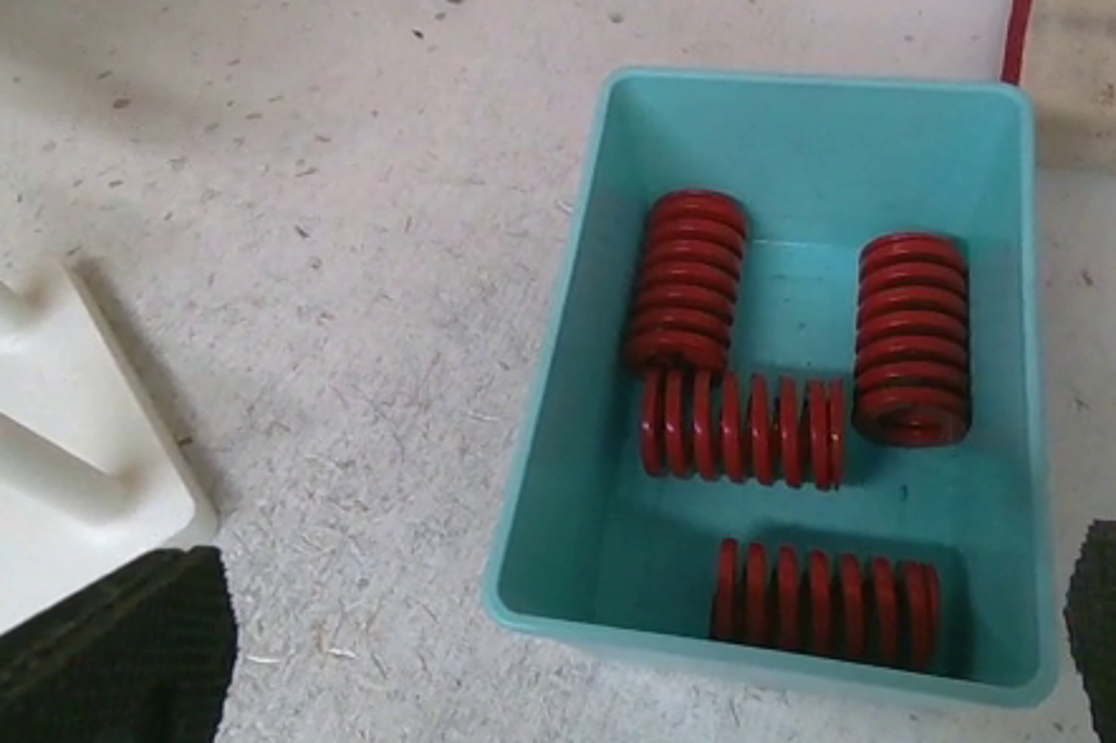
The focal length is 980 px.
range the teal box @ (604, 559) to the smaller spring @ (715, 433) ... 47 millimetres
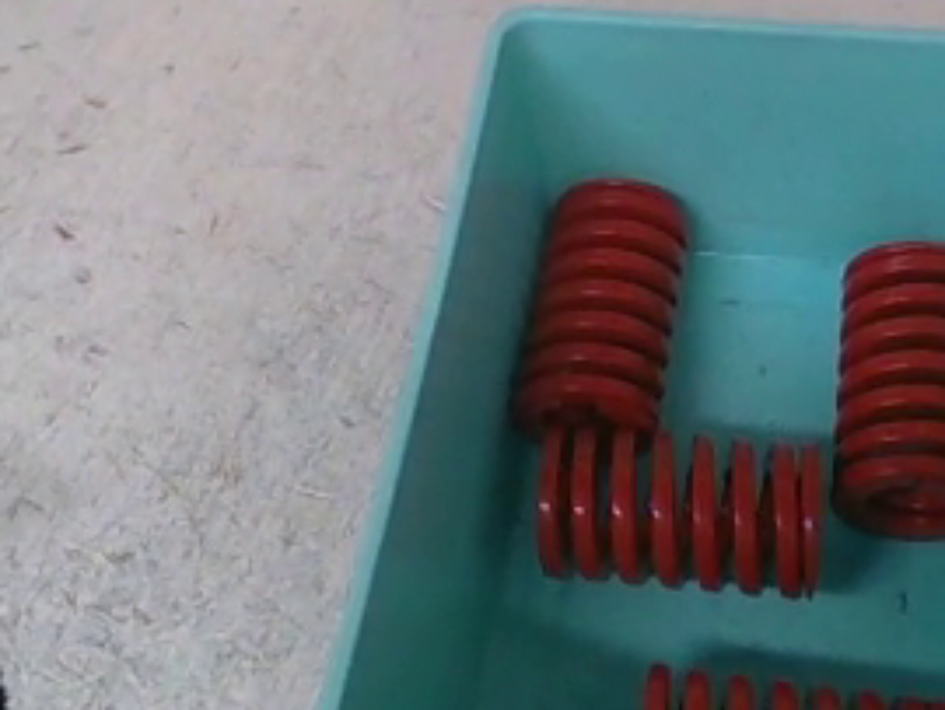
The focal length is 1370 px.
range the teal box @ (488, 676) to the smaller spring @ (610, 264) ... 83 millimetres
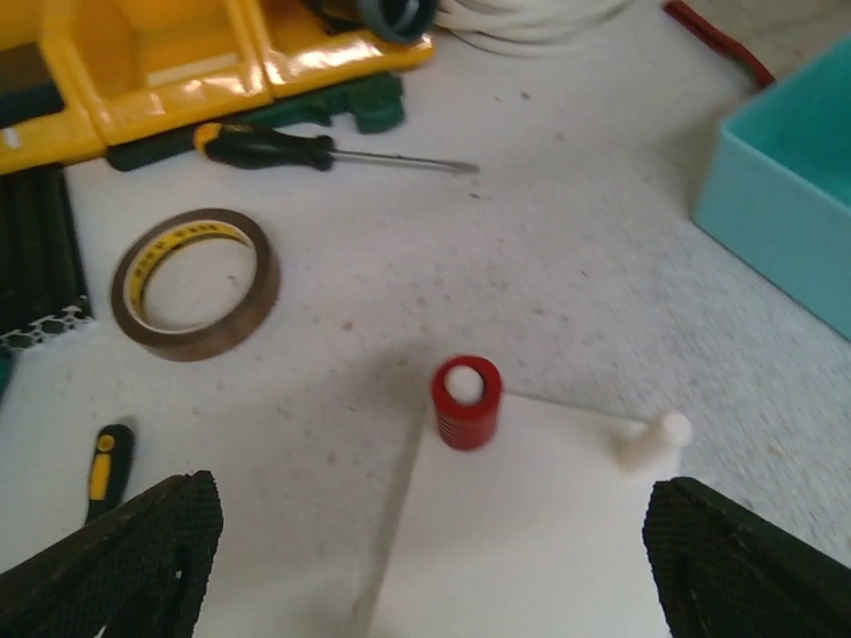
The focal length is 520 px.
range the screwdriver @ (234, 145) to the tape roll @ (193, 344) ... 148 millimetres
